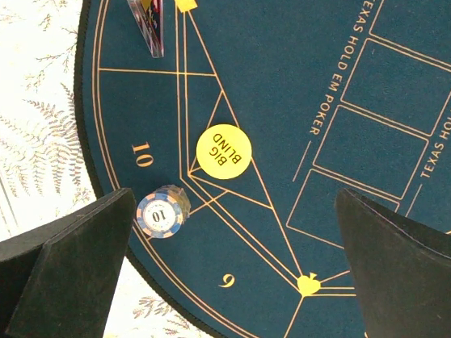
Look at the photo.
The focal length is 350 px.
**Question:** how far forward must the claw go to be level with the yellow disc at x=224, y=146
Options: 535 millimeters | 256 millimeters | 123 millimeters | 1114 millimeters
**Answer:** 123 millimeters

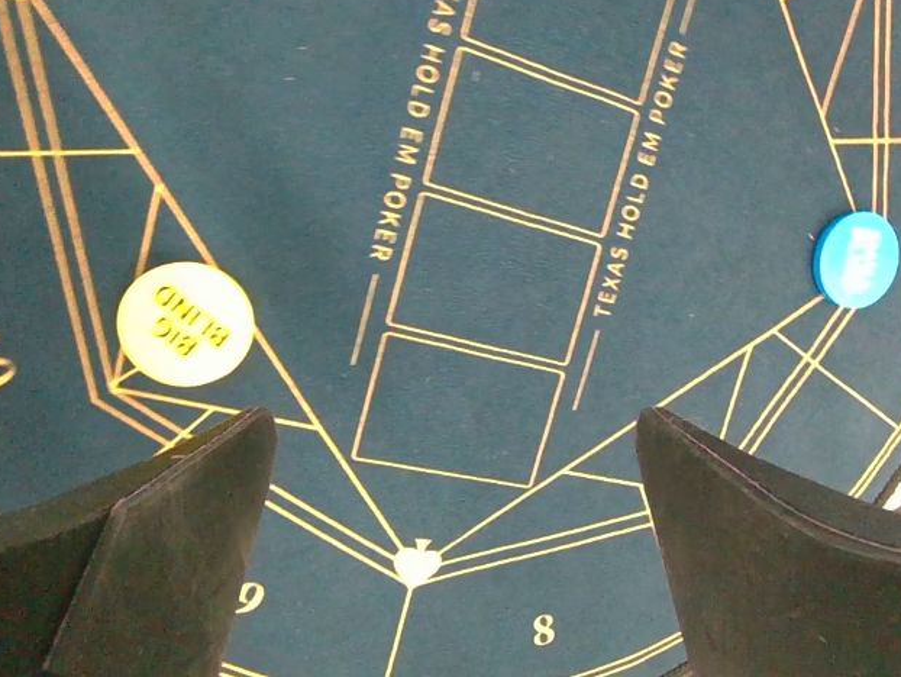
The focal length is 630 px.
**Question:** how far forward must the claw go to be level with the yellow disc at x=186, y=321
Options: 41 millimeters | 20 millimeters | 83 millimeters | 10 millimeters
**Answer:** 83 millimeters

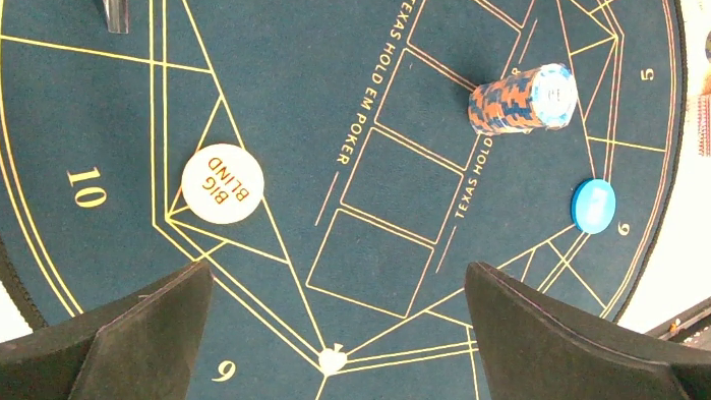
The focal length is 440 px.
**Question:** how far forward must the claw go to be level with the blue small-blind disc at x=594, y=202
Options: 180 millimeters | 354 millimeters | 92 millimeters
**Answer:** 180 millimeters

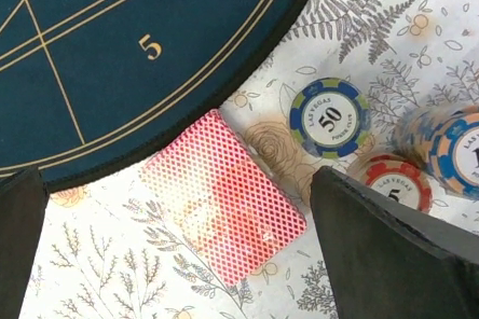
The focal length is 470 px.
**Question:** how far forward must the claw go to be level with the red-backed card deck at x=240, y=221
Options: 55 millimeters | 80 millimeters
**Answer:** 55 millimeters

